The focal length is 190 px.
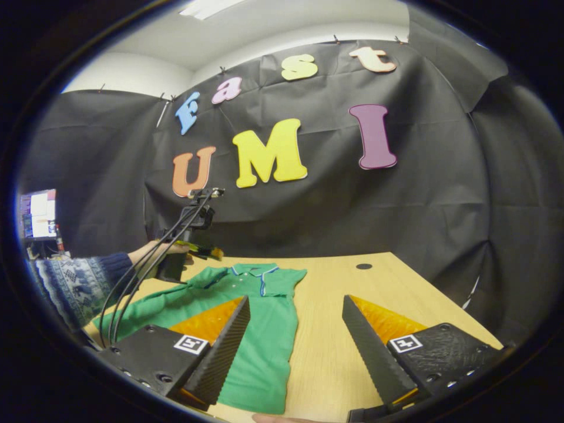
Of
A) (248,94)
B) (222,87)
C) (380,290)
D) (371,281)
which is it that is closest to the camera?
(380,290)

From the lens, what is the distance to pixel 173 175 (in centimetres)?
100.1

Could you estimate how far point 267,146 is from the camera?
2.643ft

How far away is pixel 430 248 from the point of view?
52.1 centimetres

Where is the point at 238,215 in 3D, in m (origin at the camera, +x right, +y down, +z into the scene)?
(-0.202, 0.020, 0.865)

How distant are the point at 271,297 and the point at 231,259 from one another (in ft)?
1.389

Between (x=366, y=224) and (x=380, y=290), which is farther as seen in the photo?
(x=366, y=224)

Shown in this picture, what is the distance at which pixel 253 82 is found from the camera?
33.06 inches

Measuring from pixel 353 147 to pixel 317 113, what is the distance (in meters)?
0.245

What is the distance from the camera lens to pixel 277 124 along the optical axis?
0.785m

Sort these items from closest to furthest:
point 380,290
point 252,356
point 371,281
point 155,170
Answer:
point 252,356, point 380,290, point 371,281, point 155,170

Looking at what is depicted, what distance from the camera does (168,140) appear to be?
1083 mm

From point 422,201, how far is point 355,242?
0.333 metres

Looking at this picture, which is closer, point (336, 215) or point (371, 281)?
point (371, 281)

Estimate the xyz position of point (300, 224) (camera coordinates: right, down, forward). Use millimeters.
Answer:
(77, 60, 779)

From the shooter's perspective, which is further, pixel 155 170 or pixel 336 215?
pixel 155 170

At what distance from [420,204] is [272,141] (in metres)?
0.684

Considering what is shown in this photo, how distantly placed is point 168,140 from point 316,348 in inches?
58.52

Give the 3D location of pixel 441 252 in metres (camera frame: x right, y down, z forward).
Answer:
(0.575, 0.167, 0.482)

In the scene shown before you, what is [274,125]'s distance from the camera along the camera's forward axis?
0.790 m

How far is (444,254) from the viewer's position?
0.472m

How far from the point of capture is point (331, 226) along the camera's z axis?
0.736m

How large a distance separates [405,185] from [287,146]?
515 mm
